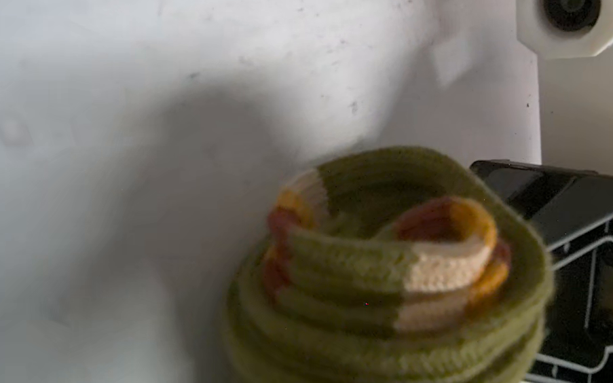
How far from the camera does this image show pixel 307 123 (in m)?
0.113

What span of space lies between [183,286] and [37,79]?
0.129 feet

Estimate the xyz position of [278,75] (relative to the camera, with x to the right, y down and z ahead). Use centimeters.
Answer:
(-0.6, -2.4, 10.5)

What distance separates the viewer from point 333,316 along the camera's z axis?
7.2cm

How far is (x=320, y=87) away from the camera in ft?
0.388

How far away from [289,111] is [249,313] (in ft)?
0.152

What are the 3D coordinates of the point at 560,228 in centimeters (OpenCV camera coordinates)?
(7.3, 1.0, 12.2)

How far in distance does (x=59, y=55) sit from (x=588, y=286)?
14.4 centimetres

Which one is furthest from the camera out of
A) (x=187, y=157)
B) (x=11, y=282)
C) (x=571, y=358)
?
(x=571, y=358)

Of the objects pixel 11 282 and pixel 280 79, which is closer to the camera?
pixel 11 282

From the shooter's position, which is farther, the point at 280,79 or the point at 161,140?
the point at 280,79

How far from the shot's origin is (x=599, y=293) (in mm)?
134

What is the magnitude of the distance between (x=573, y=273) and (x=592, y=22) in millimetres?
74

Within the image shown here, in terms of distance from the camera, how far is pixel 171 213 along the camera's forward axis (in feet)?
0.282

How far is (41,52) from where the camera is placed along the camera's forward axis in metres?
0.068

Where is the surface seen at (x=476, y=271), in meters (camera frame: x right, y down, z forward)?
(0.028, 0.012, 0.071)

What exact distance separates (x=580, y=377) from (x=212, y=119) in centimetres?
12.8

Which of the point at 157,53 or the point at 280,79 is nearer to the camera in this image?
the point at 157,53

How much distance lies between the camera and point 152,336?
0.275ft

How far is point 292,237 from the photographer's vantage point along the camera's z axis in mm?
75

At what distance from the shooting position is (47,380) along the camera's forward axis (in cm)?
7.1

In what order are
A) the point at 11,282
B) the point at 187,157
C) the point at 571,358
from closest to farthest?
the point at 11,282 → the point at 187,157 → the point at 571,358

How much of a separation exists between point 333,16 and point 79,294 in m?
0.089
